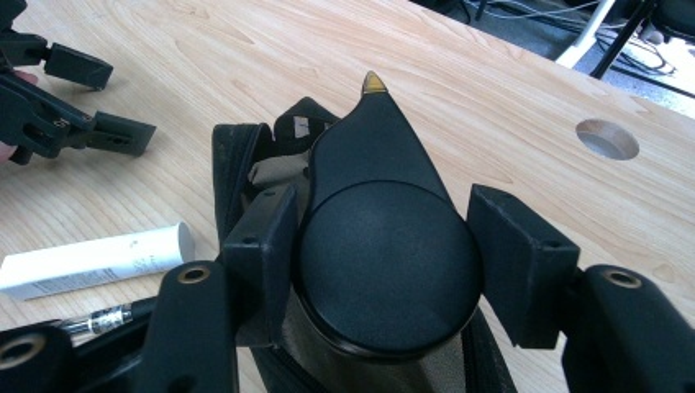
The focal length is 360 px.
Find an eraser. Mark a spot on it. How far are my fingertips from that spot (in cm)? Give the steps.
Where the fingertips would meet: pixel (375, 216), depth ~ 11.2 cm
Eraser: pixel (45, 272), depth ~ 18.0 cm
Forward = object depth - fingertip depth = 18.0 - 11.2 = 6.8 cm
Right of the fingertips ~ -16.3 cm
Down from the fingertips ~ 3.3 cm
Distance = sqrt(forward**2 + right**2 + down**2) = sqrt(6.8**2 + (-16.3)**2 + 3.3**2) = 18.0 cm
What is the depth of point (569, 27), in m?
1.667
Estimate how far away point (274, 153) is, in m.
0.228
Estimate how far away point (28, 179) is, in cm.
23.9
